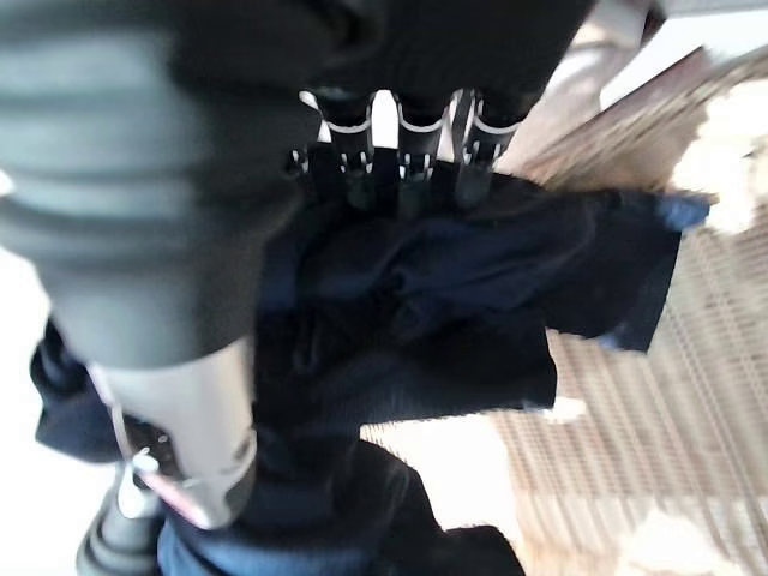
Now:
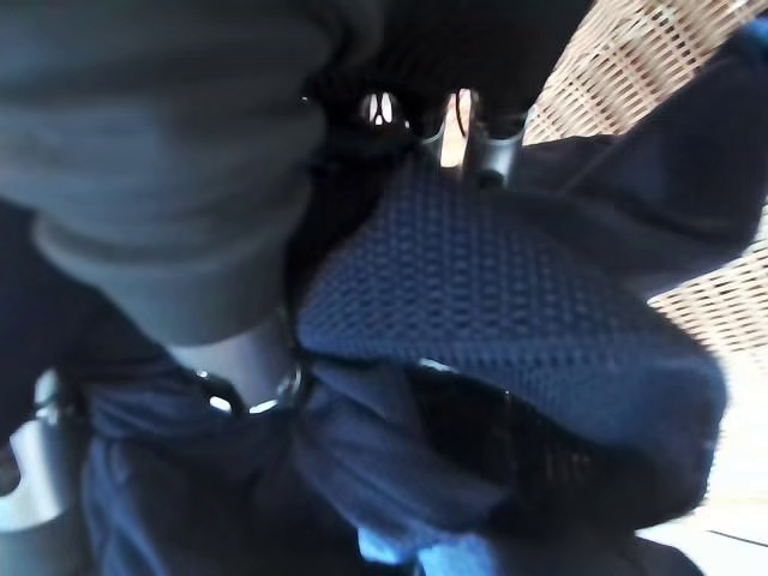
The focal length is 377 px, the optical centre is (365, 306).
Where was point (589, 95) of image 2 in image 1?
hidden
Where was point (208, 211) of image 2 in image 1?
on the gripper
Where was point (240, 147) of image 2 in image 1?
on the gripper
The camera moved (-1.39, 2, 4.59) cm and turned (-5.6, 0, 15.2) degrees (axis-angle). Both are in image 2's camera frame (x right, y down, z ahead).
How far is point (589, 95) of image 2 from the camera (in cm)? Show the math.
In image 1: hidden, so can't triangulate
Depth: about 28.8 cm
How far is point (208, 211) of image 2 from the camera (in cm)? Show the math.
In image 1: it moves with the camera, so can't triangulate
Depth: about 5.7 cm
